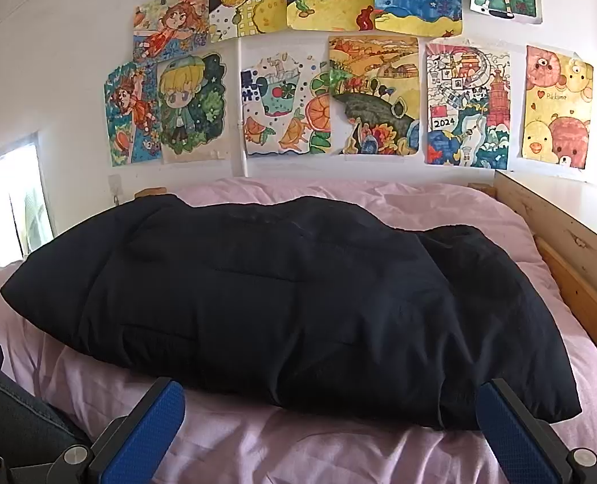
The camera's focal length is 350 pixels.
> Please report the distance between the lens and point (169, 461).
About 25.7 centimetres
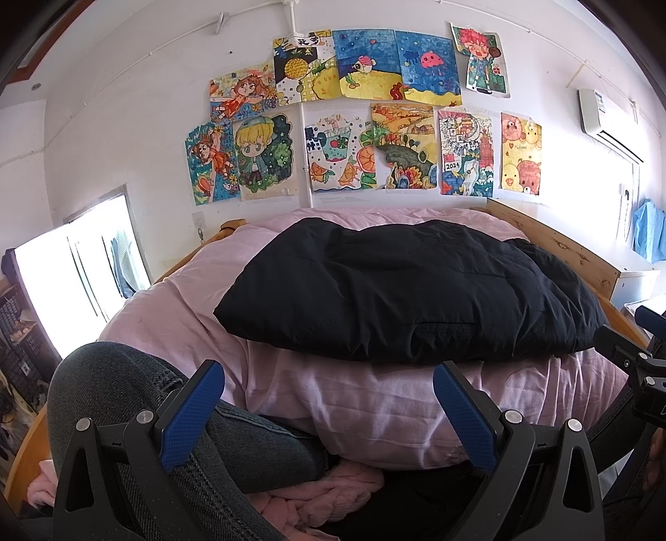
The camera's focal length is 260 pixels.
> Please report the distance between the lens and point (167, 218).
About 108.8 centimetres
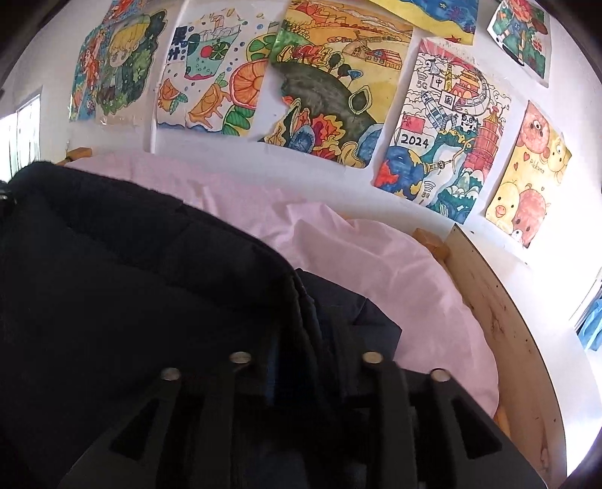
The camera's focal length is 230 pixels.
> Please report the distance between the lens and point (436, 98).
About 33.2 centimetres
